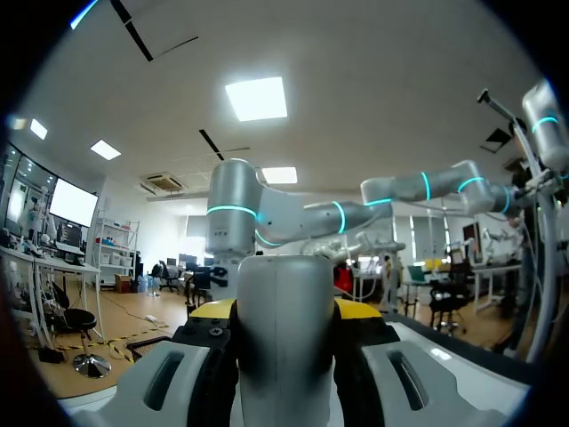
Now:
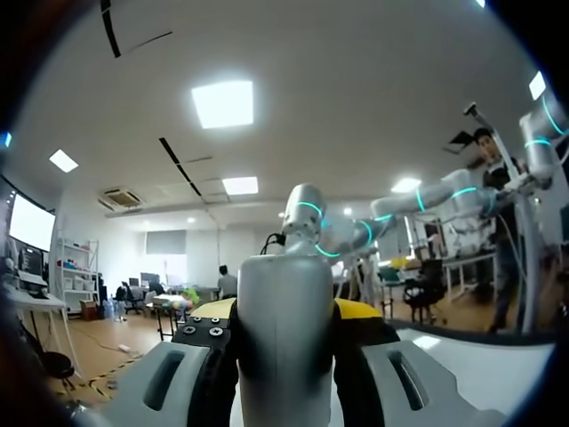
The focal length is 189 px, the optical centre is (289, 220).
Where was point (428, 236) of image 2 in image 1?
[465, 239]
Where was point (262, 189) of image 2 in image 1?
[301, 180]
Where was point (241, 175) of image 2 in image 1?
[280, 165]
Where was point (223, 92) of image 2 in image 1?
[255, 88]
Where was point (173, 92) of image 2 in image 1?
[208, 89]
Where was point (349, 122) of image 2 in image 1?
[382, 115]
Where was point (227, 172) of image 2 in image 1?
[265, 162]
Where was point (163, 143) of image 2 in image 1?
[203, 134]
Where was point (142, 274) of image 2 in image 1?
[181, 255]
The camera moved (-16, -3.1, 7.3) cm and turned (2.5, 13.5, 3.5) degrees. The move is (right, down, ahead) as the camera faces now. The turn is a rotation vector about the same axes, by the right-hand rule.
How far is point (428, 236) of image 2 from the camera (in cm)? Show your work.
Same point in image 1: (465, 239)
Lens distortion: too large to triangulate
Depth by eye: about 425.8 cm
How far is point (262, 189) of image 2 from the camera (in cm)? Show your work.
Same point in image 1: (301, 180)
Lens distortion: small
Without the rotation = (301, 180) rotated by (-2.5, -13.5, -3.5) degrees = (254, 189)
Shift in x = 254 - 262 = -8 px, too small to triangulate
Depth by eye: about 358.3 cm
